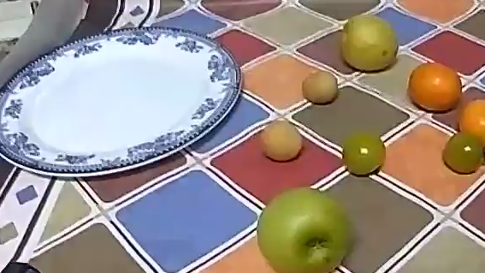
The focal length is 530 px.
Does the green apple located at x=304, y=237 measure less than 2.5 cm from side to side?
(a) Yes
(b) No
b
How far off is the blue-rimmed white plate from whoever took this picture?
(a) 75.7 cm
(b) 43.7 cm
b
Tell me the distance from the viewpoint to the green apple located at x=304, y=237.
(a) 26.2 cm
(b) 100.0 cm
(c) 51.2 cm
a
